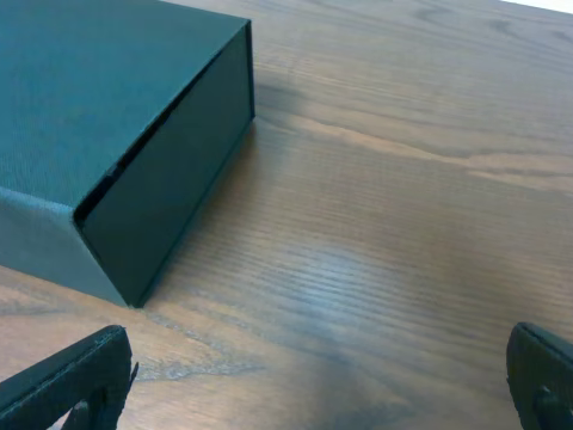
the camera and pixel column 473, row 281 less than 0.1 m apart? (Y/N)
N
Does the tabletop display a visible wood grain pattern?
Yes, the tabletop displays a visible wood grain pattern.
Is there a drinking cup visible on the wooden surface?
No, there is no drinking cup visible on the wooden surface.
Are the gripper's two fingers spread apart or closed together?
The gripper's two fingers are spread apart.
